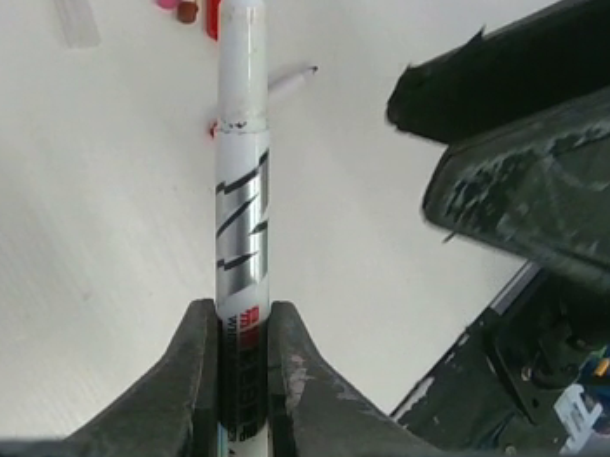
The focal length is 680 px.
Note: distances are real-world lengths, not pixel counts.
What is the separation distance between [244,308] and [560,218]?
0.056m

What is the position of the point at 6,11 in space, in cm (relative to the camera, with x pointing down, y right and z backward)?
(-9.6, -13.2, -29.0)

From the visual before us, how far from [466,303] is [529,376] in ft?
0.216

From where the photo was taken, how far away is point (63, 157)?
0.965 ft

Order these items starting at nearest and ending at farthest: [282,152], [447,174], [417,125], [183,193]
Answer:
[447,174]
[417,125]
[183,193]
[282,152]

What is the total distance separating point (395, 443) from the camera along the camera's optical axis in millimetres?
76

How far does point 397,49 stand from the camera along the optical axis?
1.476ft

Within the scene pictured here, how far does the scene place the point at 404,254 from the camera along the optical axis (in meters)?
0.418

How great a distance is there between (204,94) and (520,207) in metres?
0.263

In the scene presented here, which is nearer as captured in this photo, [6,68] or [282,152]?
[6,68]

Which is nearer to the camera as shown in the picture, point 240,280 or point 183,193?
point 240,280

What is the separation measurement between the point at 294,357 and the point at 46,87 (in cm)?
23.4

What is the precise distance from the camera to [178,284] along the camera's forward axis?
1.047ft

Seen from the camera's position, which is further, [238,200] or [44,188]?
[44,188]

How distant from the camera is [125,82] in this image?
32.1 centimetres

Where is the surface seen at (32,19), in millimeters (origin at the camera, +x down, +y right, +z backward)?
(-94, -123, -297)

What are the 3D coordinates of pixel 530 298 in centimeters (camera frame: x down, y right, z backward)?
(4.7, 15.2, -47.0)

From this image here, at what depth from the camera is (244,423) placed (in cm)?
12.9

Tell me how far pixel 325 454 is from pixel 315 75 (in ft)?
1.137

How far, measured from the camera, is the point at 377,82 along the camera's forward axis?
0.432m

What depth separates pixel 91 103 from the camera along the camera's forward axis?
12.11 inches

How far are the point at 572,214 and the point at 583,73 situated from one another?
2.18 inches

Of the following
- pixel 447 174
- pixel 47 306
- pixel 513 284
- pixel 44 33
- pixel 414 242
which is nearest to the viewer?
pixel 447 174
